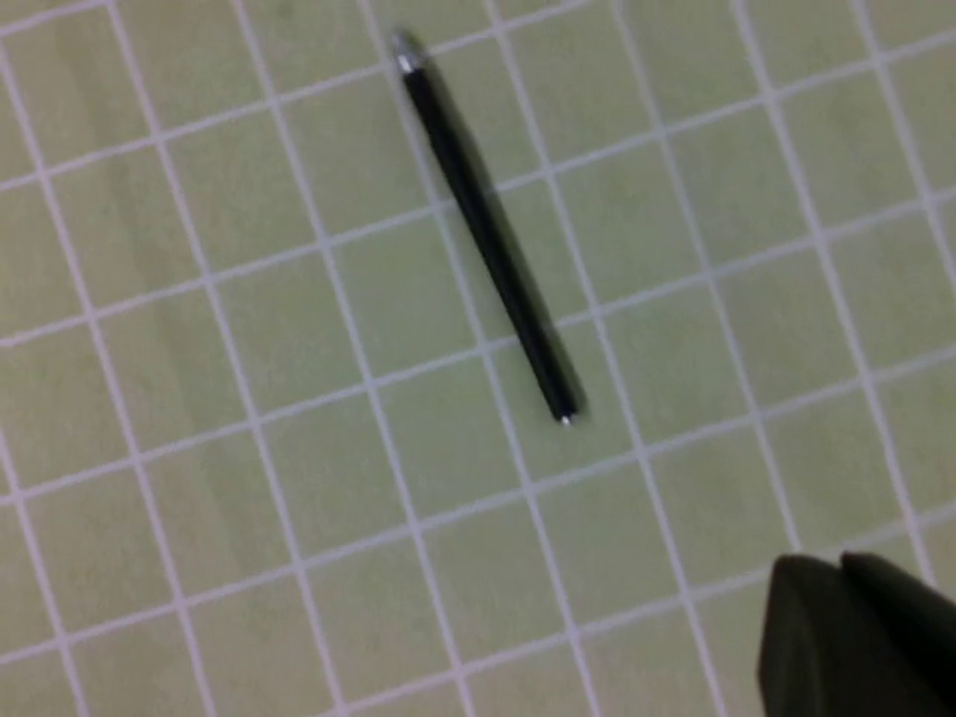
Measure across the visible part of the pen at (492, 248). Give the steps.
Physical size ≈ 13.3 cm
Edges: (396, 30), (570, 422)
Size in pixels = sqrt((570 - 396)^2 + (422 - 30)^2) = 429 px
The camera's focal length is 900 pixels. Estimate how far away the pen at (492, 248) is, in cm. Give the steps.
Depth = focal length * physical size / size in pixels = 900 * 13.3 / 429 = 27.9 cm
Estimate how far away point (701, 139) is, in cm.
28.4
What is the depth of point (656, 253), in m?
0.283
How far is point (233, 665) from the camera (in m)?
0.281
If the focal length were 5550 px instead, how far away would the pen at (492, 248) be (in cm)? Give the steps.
Depth = focal length * physical size / size in pixels = 5550 * 13.3 / 429 = 172.1 cm
